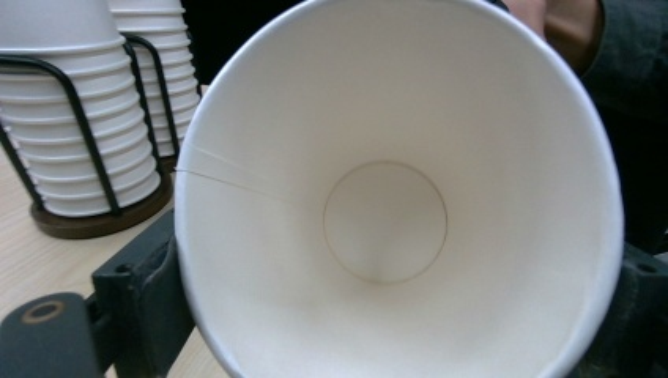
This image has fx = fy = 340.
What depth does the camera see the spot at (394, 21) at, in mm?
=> 81 mm
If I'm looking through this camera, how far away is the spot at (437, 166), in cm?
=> 11.7 cm
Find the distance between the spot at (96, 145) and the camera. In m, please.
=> 0.238 m
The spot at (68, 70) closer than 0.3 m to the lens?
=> Yes
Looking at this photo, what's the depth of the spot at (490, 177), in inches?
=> 3.7 in
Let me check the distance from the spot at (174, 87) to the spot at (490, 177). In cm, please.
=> 31.7 cm
